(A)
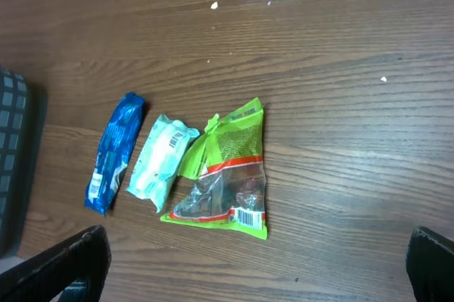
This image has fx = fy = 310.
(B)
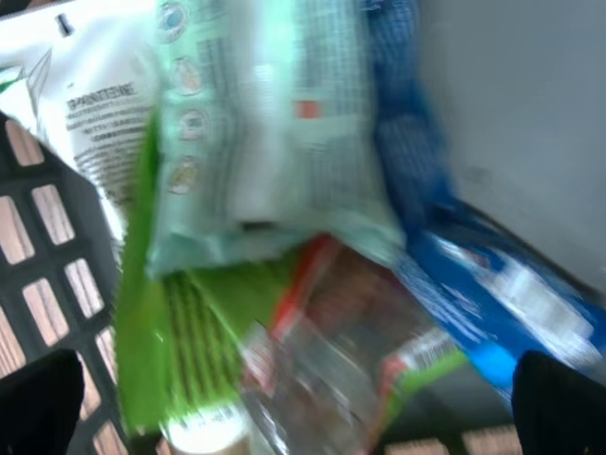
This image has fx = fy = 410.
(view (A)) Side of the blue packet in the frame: left.
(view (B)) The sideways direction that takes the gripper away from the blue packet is left.
